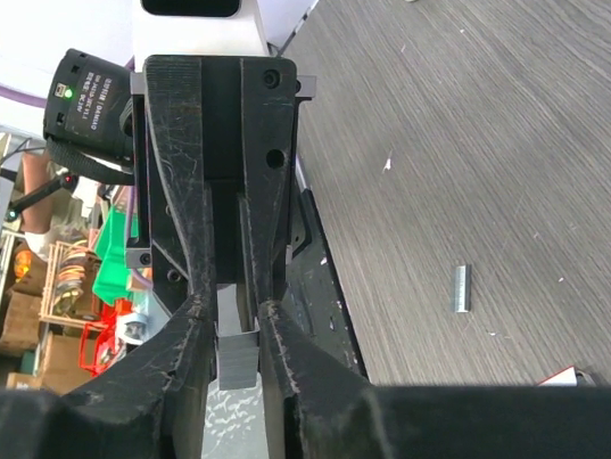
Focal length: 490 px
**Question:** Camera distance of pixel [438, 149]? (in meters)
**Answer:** It's about 0.433 m away.

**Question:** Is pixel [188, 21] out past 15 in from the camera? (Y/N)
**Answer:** N

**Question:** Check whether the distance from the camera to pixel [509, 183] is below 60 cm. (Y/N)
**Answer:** Y

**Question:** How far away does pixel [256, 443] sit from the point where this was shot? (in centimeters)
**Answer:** Approximately 51.7 cm.

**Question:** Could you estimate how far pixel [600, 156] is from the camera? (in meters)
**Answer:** Looks like 0.325 m.

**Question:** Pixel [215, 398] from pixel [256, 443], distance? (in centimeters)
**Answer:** Approximately 11.3 cm.

